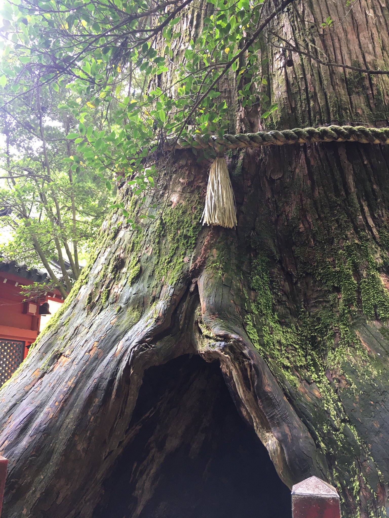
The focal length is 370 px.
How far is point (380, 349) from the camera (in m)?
1.876
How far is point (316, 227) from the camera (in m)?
2.301
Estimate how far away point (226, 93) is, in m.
2.749
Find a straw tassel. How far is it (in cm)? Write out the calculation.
Position in the image: (220, 197)
Endpoints: (218, 156), (220, 225)
Size in the image = sqrt((220 - 218)**2 + (225 - 156)**2) = 69 px
Physical size ~ 43.0 cm
Depth = focal length * physical size / size in the image = 370 * 43.0 / 69 = 230.6 cm
